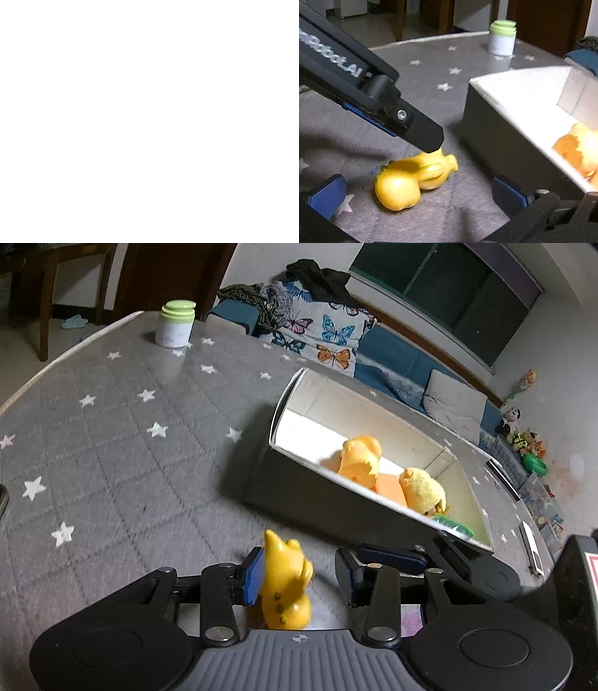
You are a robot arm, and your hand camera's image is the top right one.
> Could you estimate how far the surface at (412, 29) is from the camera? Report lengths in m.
3.113 metres
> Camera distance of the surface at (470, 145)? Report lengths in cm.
24.6 centimetres
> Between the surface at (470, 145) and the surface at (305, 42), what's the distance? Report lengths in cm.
19.9 centimetres
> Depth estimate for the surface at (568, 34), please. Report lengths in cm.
195.7 centimetres
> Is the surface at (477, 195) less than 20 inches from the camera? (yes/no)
yes
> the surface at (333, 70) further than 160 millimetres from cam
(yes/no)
no
